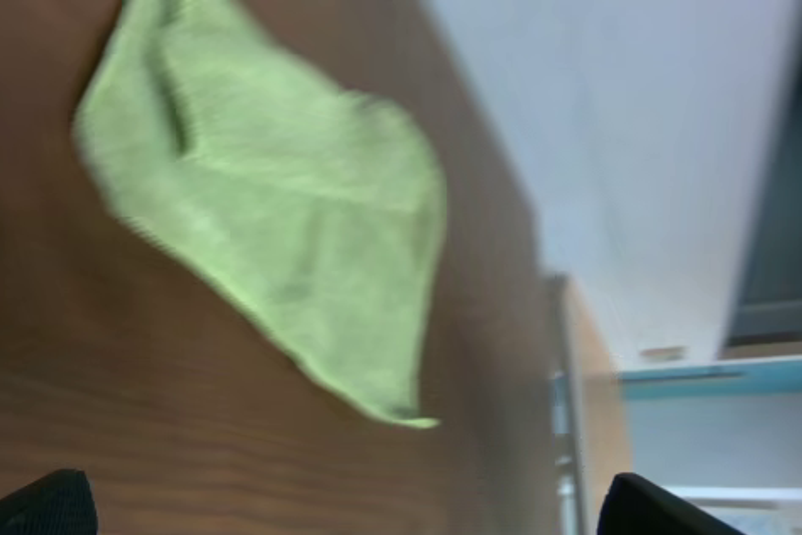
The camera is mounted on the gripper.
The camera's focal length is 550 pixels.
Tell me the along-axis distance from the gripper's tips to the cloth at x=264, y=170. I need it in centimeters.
20.4 cm
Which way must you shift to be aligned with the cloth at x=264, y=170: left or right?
Left
